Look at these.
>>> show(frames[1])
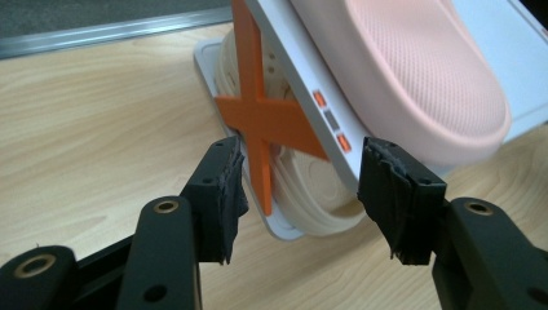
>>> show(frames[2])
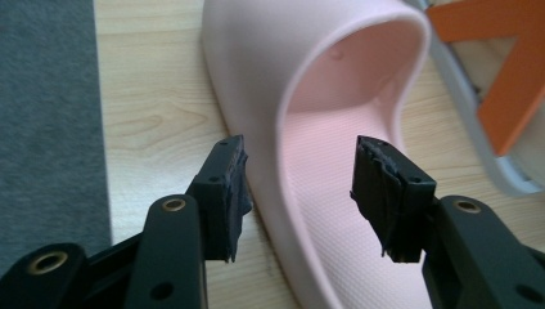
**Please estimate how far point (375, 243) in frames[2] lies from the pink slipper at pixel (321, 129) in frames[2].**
3.1 in

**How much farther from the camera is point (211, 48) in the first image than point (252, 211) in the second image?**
7.5 in

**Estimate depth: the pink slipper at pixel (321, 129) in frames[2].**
7.4 in

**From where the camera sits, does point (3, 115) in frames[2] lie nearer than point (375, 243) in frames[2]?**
No

